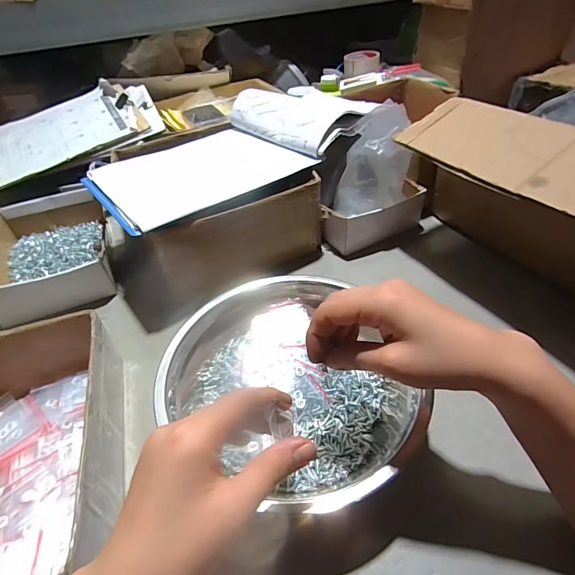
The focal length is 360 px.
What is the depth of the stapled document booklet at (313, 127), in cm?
61.2
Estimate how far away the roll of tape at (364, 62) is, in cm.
95.8
